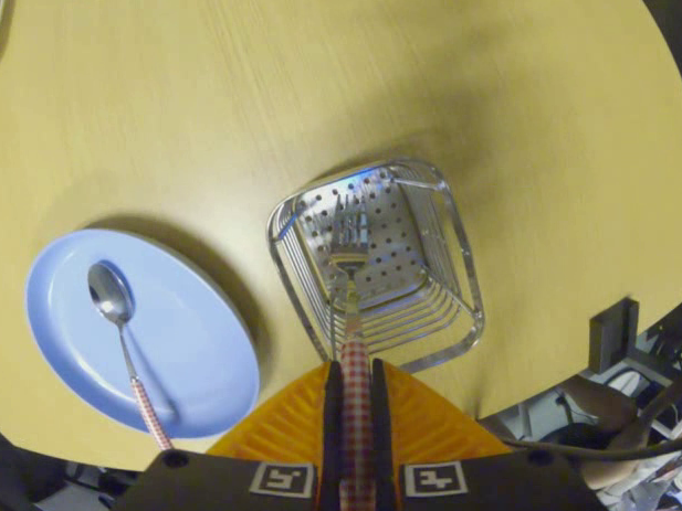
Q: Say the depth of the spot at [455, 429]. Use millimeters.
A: approximately 91 mm
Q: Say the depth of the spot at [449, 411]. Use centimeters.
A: approximately 10.2 cm
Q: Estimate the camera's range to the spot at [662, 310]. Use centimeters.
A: approximately 29.3 cm
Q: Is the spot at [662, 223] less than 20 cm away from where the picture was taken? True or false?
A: false
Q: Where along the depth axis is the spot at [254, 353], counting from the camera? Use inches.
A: approximately 9.1 in
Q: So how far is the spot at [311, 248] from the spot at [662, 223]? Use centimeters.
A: approximately 35.1 cm
